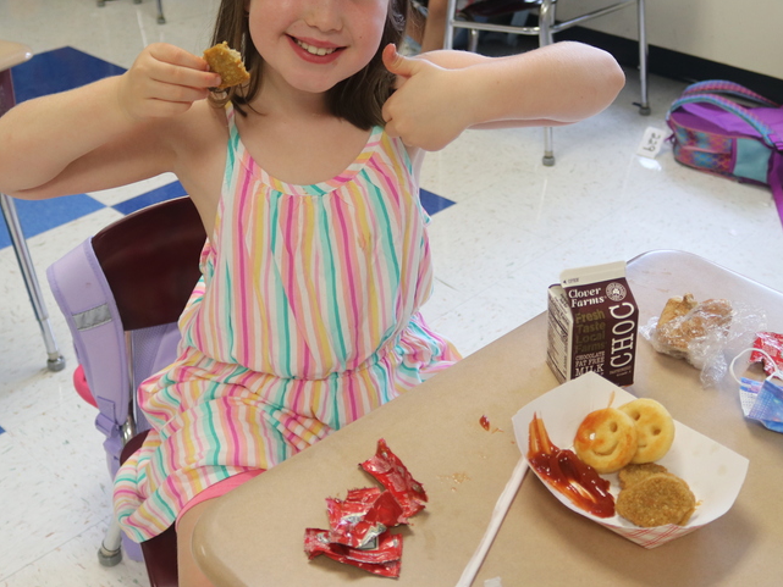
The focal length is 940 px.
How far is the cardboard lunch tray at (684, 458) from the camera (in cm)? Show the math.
Opposite edges: (521, 407), (718, 518)
Actual size ≈ 19.9 cm
Size in pixels = √((718 − 521)² + (518 − 407)²) = 226 px
Distance from the camera = focal length × actual size / size in pixels = 940 × 19.9 / 226 = 82.8 cm
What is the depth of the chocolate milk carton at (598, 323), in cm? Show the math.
Opposite edges: (619, 261), (619, 385)
Actual size ≈ 12.2 cm
Size in pixels = 385 − 261 = 124 px
Distance from the camera = focal length × actual size / size in pixels = 940 × 12.2 / 124 = 92.5 cm
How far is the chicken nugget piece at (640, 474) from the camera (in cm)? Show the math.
Opposite edges: (619, 485), (666, 467)
Actual size ≈ 4.3 cm
Size in pixels = √((666 − 619)² + (485 − 467)²) = 50 px
Distance from the camera = focal length × actual size / size in pixels = 940 × 4.3 / 50 = 80.8 cm
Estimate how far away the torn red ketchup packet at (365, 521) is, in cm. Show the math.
Opposite edges: (328, 517), (404, 517)
Actual size ≈ 6.1 cm
Size in pixels = 404 − 328 = 76 px
Distance from the camera = focal length × actual size / size in pixels = 940 × 6.1 / 76 = 75.4 cm
